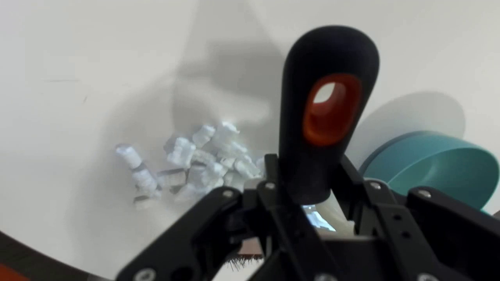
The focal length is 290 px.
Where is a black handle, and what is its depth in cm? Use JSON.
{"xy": [332, 57], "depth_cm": 10.5}
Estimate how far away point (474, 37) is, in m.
0.317
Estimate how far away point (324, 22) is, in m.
0.283
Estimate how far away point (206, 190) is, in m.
0.361
